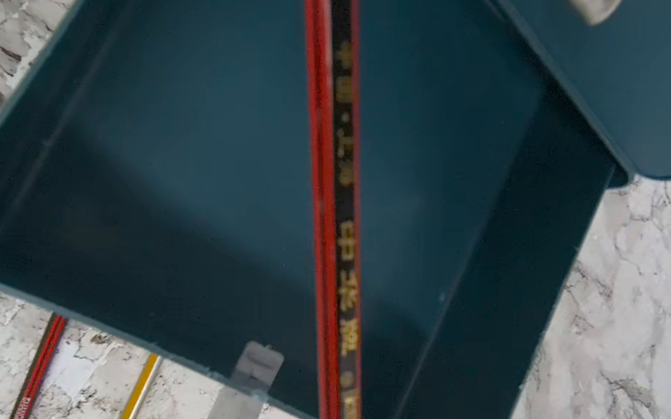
(1) Which one is farther, camera-wise: the spot at (630,308) or the spot at (144,407)?
Solution: the spot at (630,308)
(2) Which one is farther, camera-wise: the spot at (334,258) or the spot at (438,163)?
Solution: the spot at (438,163)
(3) Which one is farther, camera-wise: the spot at (368,313) or the spot at (195,37)?
Solution: the spot at (368,313)
(4) What distance is the spot at (253,34) from the camera at, in meters?
Solution: 0.193 metres
